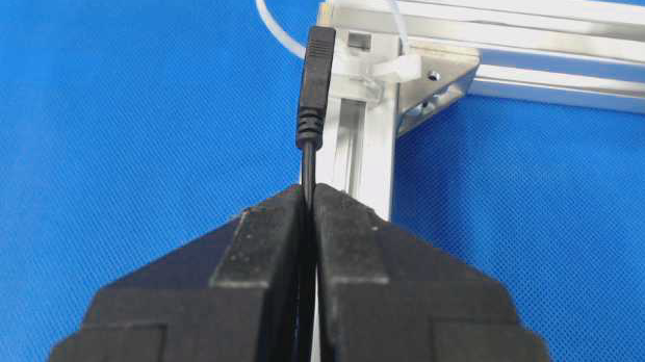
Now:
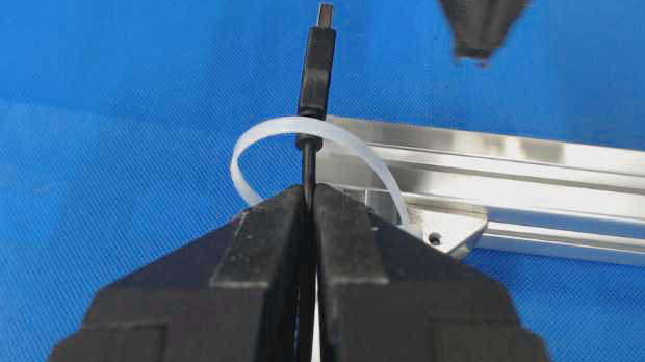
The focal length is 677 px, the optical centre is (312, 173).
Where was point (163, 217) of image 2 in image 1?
[186, 70]
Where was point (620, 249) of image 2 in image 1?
[601, 92]
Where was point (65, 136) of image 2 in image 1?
[94, 2]
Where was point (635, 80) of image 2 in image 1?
out of view
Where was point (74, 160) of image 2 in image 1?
[103, 23]
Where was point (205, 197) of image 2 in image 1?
[224, 53]
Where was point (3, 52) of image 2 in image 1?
out of view
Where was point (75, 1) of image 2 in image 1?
out of view
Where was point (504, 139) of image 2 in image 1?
out of view
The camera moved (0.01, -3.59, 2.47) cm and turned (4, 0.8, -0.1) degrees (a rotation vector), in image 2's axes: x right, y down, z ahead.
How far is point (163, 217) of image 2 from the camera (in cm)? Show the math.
Same point in image 1: (186, 70)
Lens distortion: small
With the camera's turn undone = (186, 70) rotated by (-4, -0.8, 0.1) degrees = (177, 117)
Parallax in y = 117 - 217 = -100 px
Pixels from centre = 117 - 173 = -56 px
Depth = (focal length × move down - pixels from centre × move ahead) / parallax = (677 × (-3.59) - (-56) × 2.47) / (-100) = (-2430.43 - (-138.32)) / (-100) = -2292.11 / (-100) = 22.9 cm
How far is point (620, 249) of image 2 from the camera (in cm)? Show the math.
Same point in image 1: (601, 92)
Lens distortion: small
With the camera's turn undone = (601, 92) rotated by (-4, -0.8, 0.1) degrees = (588, 140)
Parallax in y = 140 - 249 = -109 px
Pixels from centre = 140 - 173 = -33 px
Depth = (focal length × move down - pixels from centre × move ahead) / parallax = (677 × (-3.59) - (-33) × 2.47) / (-109) = (-2430.43 - (-81.51)) / (-109) = -2348.92 / (-109) = 21.5 cm
